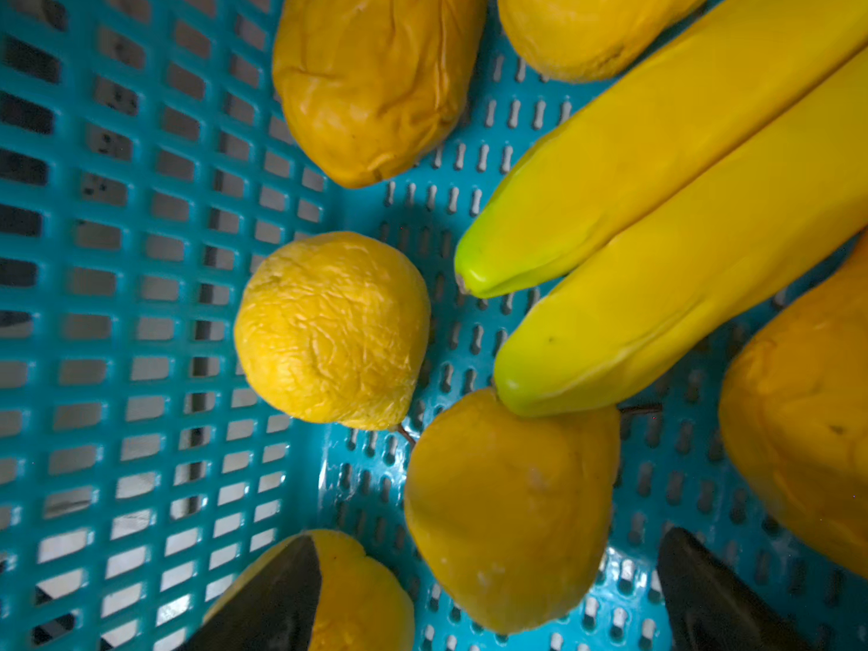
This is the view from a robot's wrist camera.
I need to move sideways to line up with the teal basket at x=131, y=177, and the move is 3.5 inches to the left.
The approach-axis offset between the TCP and the teal basket at x=131, y=177 is 1.7 inches.
